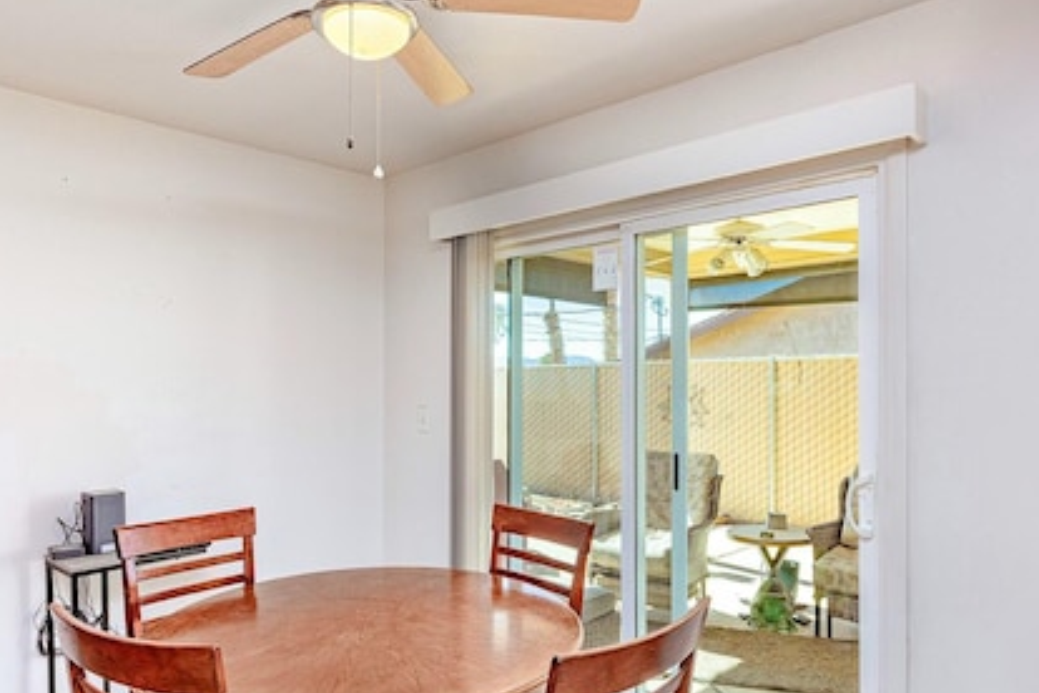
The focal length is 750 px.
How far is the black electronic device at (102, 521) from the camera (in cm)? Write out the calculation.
Opposite edges: (102, 489), (102, 553)
Real size ≈ 23.8 cm
Size in pixels = 553 - 489 = 64 px
Depth = focal length × real size / size in pixels = 750 × 23.8 / 64 = 278.9 cm
